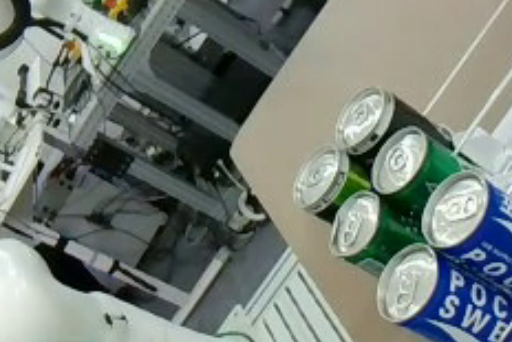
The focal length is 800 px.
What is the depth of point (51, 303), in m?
0.88
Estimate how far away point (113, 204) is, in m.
3.42
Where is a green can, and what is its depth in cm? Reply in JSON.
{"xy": [416, 164], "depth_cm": 53.9}
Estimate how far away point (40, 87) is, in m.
2.94
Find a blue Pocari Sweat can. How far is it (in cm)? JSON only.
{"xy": [480, 228], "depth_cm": 46.8}
